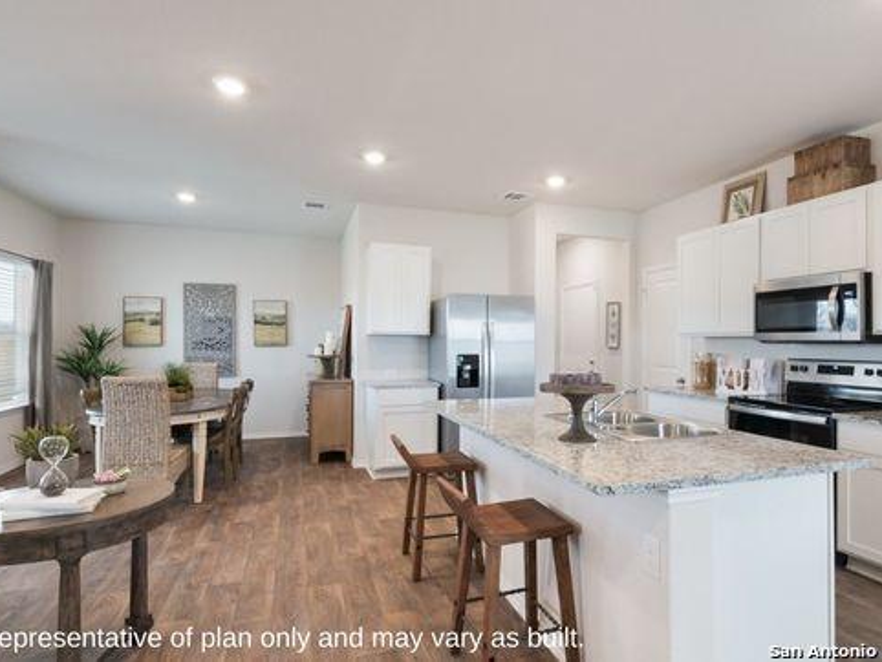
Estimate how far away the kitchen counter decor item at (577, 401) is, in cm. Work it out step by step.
Endpoints: (540, 389), (615, 389)
Actual size ≈ 29.3 cm
Size in pixels = 615 - 540 = 75 px
Focal length ≈ 530 px
Distance = focal length · actual size / size in pixels = 530 · 29.3 / 75 = 207.1 cm
